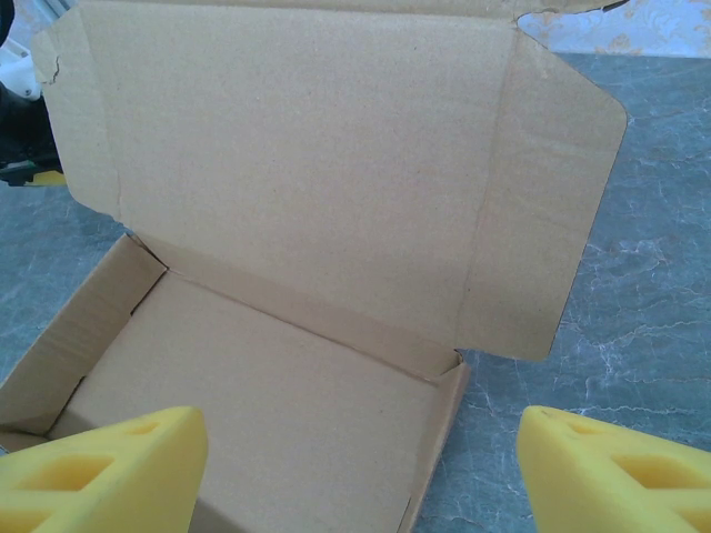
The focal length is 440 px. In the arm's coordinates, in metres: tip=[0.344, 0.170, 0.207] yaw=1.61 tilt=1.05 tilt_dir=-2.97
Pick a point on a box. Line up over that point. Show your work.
Box: at (300, 167)
Going straight down, the gripper lands at: (437, 502)
Error right in the picture ≈ -0.047 m
Error up in the picture ≈ 0.150 m
Picture right, in the arm's axes = (cos(yaw), sin(yaw)) = (cos(1.61), sin(1.61)) = (-0.039, 0.999)
Picture up, in the arm's axes = (-sin(yaw), cos(yaw)) = (-0.999, -0.039)
Move = error right * picture right + error up * picture up = -0.047 * (-0.039, 0.999) + 0.150 * (-0.999, -0.039) = (-0.148, -0.053) m
Target = tip + move = (0.344, 0.170) + (-0.148, -0.053) = (0.196, 0.117) m
Length of the move = sqrt((-0.148)^2 + (-0.053)^2) = 0.157 m
Lined up already (within 0.02 m)? 0.157 >= 0.02, so no
